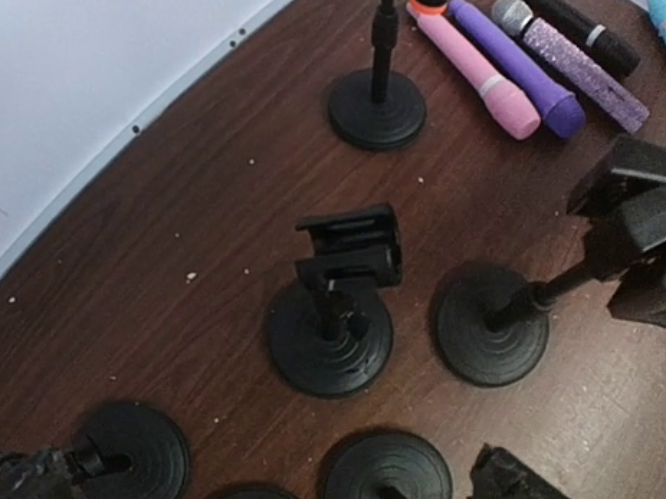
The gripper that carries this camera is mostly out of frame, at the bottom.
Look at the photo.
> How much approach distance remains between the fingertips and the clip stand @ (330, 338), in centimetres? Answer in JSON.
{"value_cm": 26.6}
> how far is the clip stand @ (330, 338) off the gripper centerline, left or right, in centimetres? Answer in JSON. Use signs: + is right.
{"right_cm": 4.9}
